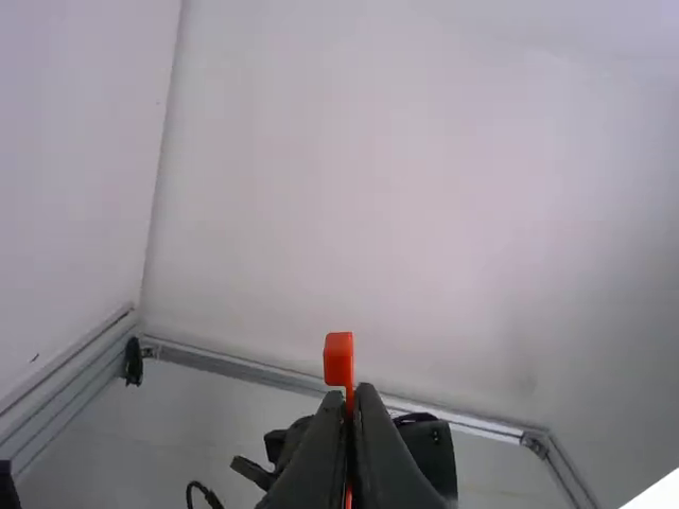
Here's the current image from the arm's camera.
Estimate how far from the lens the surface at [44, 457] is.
About 62.4 centimeters.
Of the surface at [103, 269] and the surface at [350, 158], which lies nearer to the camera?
The surface at [103, 269].
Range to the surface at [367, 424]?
About 7.3 centimeters.
